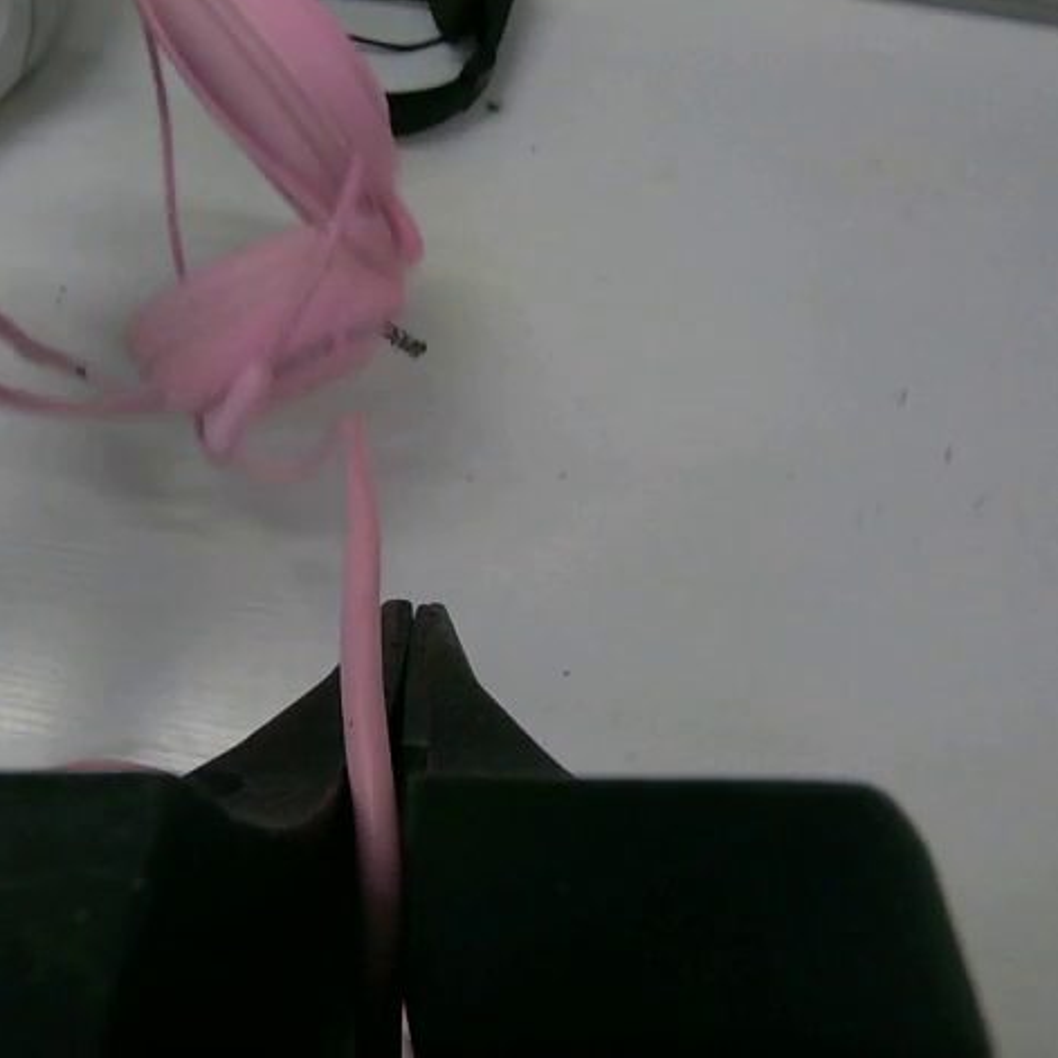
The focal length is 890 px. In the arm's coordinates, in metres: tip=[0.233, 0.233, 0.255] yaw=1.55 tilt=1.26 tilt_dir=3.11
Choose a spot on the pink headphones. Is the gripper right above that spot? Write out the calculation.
Pink headphones: pixel (288, 315)
Where the gripper would land: (422, 774)
Error right in the picture: about -0.044 m
Error up in the picture: about 0.125 m
Picture right, in the arm's axes = (cos(yaw), sin(yaw)) = (cos(1.55), sin(1.55)) = (0.021, 1.000)
Picture up, in the arm's axes = (-sin(yaw), cos(yaw)) = (-1.000, 0.021)
Move = error right * picture right + error up * picture up = -0.044 * (0.021, 1.000) + 0.125 * (-1.000, 0.021) = (-0.126, -0.041) m
Goal = tip + move = (0.233, 0.233) + (-0.126, -0.041) = (0.107, 0.192) m
Length of the move = sqrt((-0.126)^2 + (-0.041)^2) = 0.133 m
Lined up (within 0.02 m)? 0.133 >= 0.02, so no
